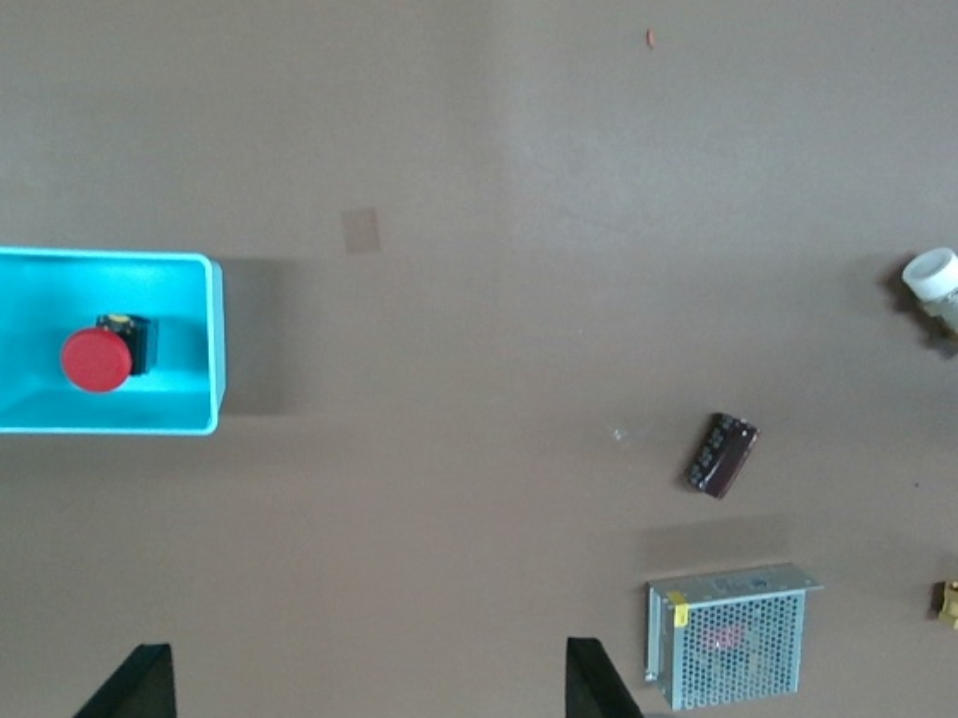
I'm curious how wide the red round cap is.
Approximately 0.038 m
